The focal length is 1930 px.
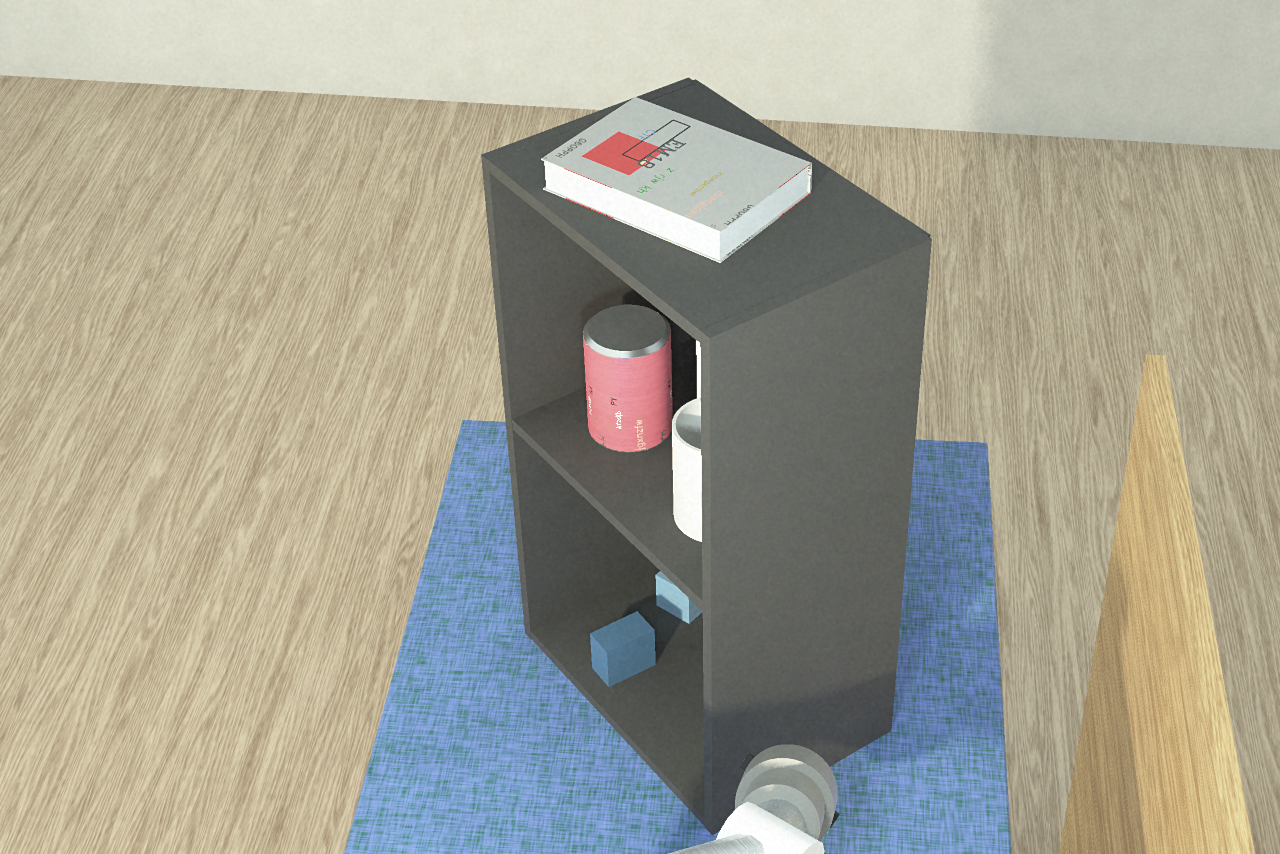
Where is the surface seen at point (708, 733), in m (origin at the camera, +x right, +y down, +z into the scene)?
(0.057, 0.256, 1.611)

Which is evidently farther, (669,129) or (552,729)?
(552,729)

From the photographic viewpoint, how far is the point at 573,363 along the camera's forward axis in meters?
1.72

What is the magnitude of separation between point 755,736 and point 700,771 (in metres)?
0.10

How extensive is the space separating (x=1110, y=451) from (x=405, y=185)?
1.56m

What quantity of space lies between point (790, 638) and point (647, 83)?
2695 mm

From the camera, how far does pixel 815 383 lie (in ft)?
4.73

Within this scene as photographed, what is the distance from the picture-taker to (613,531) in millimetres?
1868

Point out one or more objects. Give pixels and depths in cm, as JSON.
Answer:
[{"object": "book", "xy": [677, 178], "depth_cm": 145.8}]

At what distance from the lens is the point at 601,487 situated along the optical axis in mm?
1631

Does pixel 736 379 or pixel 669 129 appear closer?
pixel 736 379

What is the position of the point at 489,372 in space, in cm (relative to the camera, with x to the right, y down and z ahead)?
(-27.2, -9.8, 347.9)

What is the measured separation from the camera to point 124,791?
274.5 cm

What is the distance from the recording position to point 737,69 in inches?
160.55

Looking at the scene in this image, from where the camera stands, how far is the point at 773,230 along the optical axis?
144.9 cm

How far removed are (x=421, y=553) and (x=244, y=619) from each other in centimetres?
30.0

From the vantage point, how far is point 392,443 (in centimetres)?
333.1

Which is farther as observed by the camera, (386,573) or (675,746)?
(386,573)
